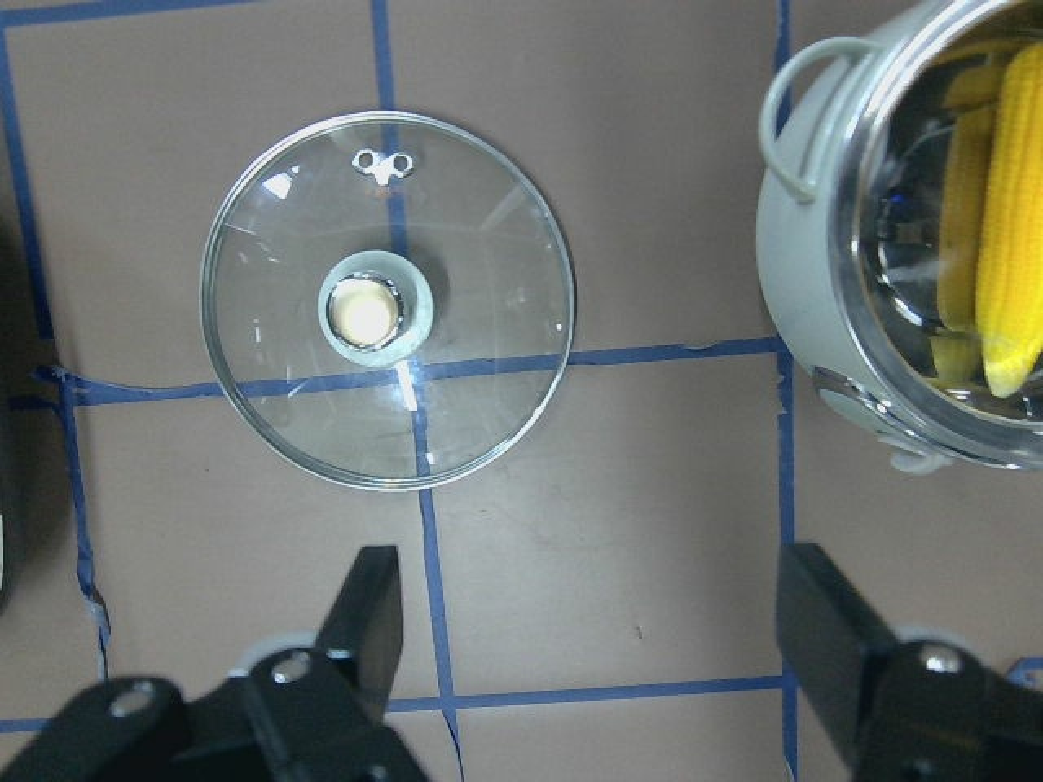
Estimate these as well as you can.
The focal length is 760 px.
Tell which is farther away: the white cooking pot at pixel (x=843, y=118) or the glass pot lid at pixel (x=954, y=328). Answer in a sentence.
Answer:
In terms of distance to the camera, between the white cooking pot at pixel (x=843, y=118) and the glass pot lid at pixel (x=954, y=328) the larger belongs to the glass pot lid.
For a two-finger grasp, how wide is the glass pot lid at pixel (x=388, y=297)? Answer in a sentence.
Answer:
Width-wise, the glass pot lid at pixel (x=388, y=297) comes in at 23.6 centimetres.
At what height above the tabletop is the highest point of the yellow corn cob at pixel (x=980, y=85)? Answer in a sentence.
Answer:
The top of the yellow corn cob at pixel (x=980, y=85) is 5.4 centimetres above the tabletop.
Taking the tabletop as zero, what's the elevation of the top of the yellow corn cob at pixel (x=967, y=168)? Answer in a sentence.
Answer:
The top of the yellow corn cob at pixel (x=967, y=168) is 5.5 centimetres above the tabletop.
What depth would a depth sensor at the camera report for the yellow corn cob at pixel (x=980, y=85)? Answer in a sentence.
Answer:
The range from the camera to the yellow corn cob at pixel (x=980, y=85) is 40.7 centimetres.
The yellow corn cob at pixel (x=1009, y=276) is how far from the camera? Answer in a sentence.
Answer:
Along the camera's viewing axis, the yellow corn cob at pixel (x=1009, y=276) is 38.5 centimetres out.
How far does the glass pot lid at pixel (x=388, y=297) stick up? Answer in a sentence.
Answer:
In this pose, the height of the glass pot lid at pixel (x=388, y=297) is 6.6 centimetres.
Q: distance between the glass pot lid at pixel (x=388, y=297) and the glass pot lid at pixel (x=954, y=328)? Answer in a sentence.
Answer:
The glass pot lid at pixel (x=388, y=297) and the glass pot lid at pixel (x=954, y=328) sit about 31.8 centimetres from each other.
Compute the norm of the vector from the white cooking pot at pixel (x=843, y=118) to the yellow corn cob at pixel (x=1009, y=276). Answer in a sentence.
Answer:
The yellow corn cob at pixel (x=1009, y=276) lies at a distance from the white cooking pot at pixel (x=843, y=118) of about 13.1 centimetres.
